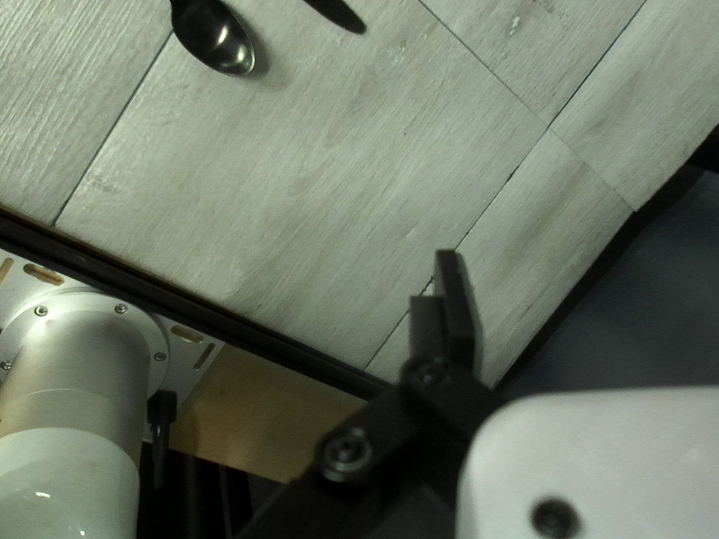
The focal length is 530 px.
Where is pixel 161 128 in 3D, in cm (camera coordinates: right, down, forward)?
(-14.9, -10.7, 41.5)

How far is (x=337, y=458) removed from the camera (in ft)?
0.314

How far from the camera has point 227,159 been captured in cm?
43.7

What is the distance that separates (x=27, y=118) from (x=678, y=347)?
25.20 inches

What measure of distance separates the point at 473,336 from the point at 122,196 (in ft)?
1.269

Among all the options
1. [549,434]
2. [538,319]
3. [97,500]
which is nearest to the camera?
[549,434]

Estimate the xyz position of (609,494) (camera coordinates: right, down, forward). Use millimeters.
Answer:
(32, 29, 66)

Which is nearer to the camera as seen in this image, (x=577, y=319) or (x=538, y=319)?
(x=538, y=319)

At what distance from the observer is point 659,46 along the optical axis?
1.624 feet

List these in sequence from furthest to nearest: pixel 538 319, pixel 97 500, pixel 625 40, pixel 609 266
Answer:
1. pixel 609 266
2. pixel 538 319
3. pixel 625 40
4. pixel 97 500

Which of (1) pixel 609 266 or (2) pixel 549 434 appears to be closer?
(2) pixel 549 434

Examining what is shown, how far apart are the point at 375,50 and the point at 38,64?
0.240m

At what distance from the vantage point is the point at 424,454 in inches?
4.20

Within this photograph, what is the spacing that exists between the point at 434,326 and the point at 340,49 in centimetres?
35.3

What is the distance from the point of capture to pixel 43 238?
41.5 centimetres

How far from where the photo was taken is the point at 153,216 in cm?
44.1

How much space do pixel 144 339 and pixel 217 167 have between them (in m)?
0.149

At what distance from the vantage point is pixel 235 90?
0.417m

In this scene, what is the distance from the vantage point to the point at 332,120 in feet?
1.461

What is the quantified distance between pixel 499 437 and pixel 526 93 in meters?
0.464

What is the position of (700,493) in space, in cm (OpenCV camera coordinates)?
(4.3, 2.8, 6.5)

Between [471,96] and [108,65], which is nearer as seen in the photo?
[108,65]

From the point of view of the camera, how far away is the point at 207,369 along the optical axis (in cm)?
51.2
